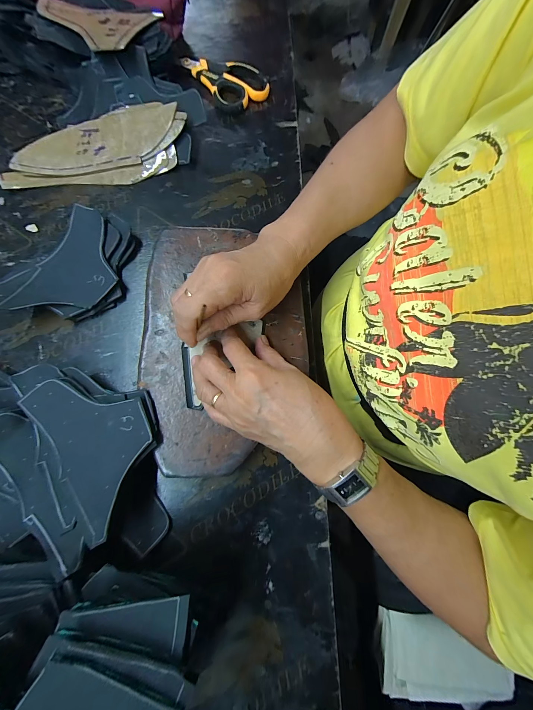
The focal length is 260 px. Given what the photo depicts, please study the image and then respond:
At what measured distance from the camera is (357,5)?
1.190 meters

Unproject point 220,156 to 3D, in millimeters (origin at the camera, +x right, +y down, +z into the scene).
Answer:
(-63, -270, 355)

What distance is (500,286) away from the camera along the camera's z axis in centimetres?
15.5

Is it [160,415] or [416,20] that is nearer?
[160,415]

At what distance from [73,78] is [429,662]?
36.37 inches

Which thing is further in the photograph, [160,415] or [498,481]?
[160,415]

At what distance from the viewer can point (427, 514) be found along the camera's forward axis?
0.220 meters

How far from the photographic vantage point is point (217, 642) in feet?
0.738

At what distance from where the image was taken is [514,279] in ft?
0.491

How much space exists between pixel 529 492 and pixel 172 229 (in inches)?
14.91

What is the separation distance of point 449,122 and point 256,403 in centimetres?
27.7

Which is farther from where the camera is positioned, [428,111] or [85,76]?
[85,76]

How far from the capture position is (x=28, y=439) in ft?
0.779

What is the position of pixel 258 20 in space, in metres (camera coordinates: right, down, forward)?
(-0.012, -0.531, 0.415)

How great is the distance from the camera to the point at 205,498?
0.262 metres

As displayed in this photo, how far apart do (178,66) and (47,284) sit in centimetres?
36.7

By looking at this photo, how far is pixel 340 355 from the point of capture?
0.316 m

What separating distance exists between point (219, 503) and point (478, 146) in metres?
0.342

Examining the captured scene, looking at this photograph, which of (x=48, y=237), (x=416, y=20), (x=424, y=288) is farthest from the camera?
(x=416, y=20)

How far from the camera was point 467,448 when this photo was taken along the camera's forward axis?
16.9cm

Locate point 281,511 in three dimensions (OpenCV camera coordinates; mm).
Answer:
(16, 158, 264)

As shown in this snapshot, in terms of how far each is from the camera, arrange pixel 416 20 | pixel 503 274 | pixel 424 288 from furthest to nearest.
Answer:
pixel 416 20
pixel 424 288
pixel 503 274

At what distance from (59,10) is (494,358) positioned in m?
0.593
